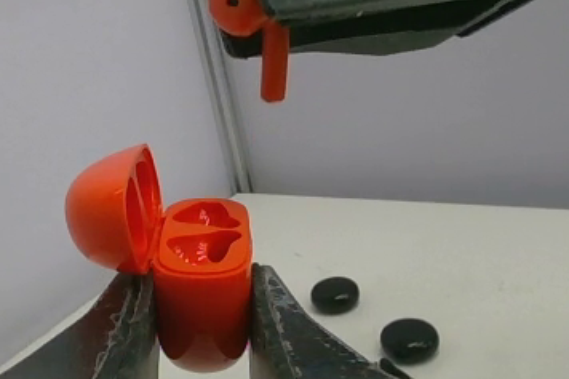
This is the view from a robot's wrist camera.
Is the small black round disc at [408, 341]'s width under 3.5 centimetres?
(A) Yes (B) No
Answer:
B
